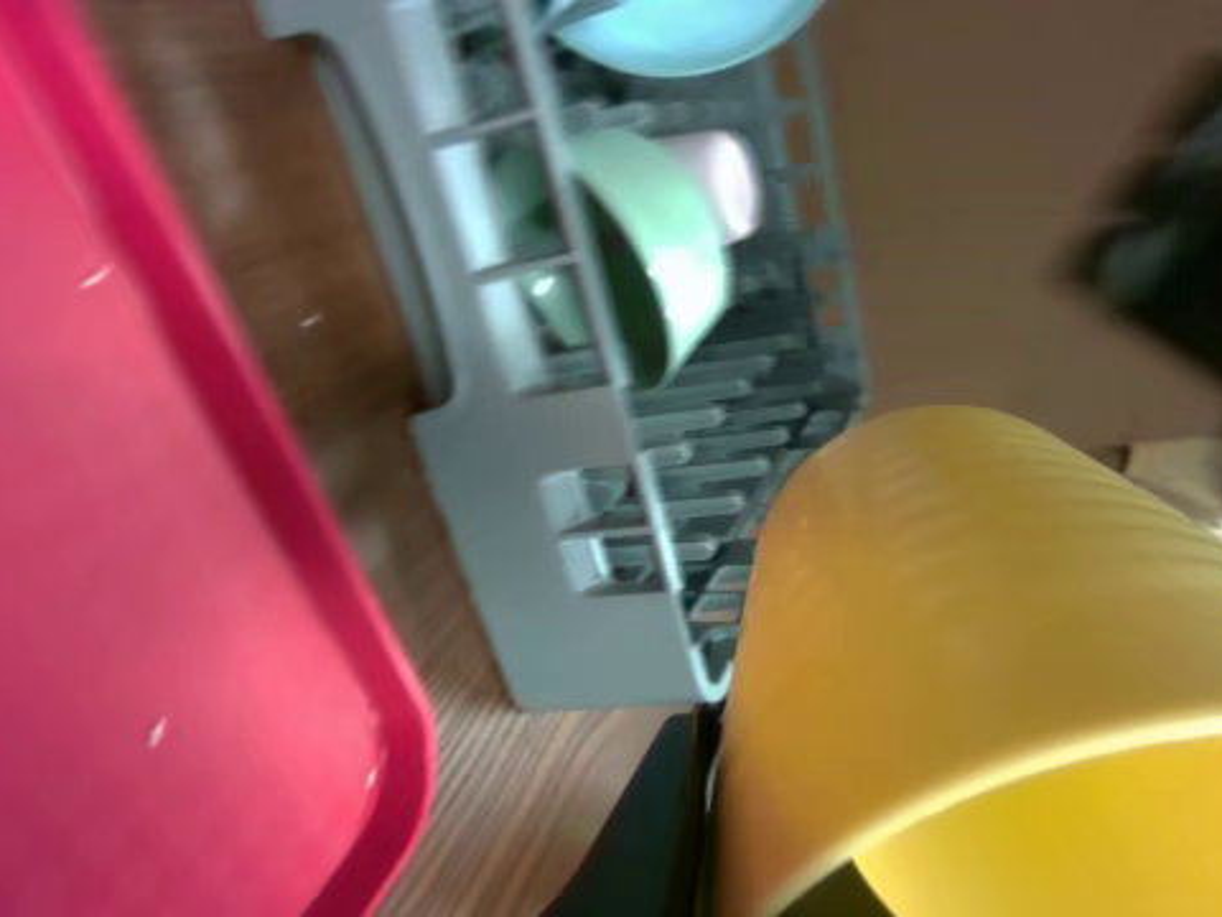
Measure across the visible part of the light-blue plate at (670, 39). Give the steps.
True size: about 11.2 cm
Edge pixels: (561, 39), (785, 39)
Apparent size = 785 - 561 = 224 px
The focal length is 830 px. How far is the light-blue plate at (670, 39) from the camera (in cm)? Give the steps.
Distance = focal length * true size / apparent size = 830 * 11.2 / 224 = 41.5 cm
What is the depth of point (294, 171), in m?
0.314
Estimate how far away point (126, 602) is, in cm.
24.0
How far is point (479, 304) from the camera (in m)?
0.327
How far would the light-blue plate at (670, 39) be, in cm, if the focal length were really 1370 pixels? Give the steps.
Distance = focal length * true size / apparent size = 1370 * 11.2 / 224 = 68.5 cm
